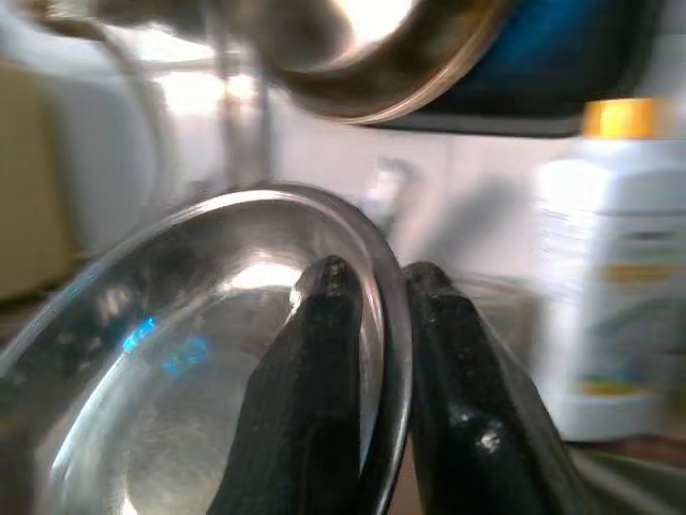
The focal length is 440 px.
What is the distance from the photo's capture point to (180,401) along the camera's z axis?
0.150 meters

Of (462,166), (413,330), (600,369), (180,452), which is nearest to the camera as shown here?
(413,330)

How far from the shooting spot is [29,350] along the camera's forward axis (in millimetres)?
160

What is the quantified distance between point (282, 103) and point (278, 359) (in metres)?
0.409

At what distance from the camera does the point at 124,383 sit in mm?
166

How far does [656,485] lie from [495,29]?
332 millimetres

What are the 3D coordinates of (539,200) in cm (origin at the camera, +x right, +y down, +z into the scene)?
(16.8, -4.3, 36.7)

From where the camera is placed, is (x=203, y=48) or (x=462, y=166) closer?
(x=462, y=166)

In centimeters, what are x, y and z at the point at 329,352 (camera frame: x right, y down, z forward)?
(-0.2, 1.6, 6.5)

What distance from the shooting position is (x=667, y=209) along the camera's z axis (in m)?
0.259

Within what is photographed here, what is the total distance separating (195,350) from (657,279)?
27.9cm

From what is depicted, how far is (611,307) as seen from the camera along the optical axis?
0.274 metres

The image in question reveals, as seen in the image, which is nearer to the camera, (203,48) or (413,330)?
(413,330)

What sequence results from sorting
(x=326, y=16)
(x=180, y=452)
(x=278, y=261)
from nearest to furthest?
(x=180, y=452), (x=278, y=261), (x=326, y=16)

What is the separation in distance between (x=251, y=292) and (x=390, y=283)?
0.285ft

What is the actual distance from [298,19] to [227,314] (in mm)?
272

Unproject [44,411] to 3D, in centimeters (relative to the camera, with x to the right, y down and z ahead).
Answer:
(-11.1, 6.0, 15.8)

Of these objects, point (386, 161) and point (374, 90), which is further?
point (386, 161)

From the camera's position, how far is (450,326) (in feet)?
0.230

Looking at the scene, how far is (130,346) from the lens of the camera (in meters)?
0.174

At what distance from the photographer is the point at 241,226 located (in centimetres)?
16.1

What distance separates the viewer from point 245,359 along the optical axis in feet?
0.487

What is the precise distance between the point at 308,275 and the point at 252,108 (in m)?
0.396
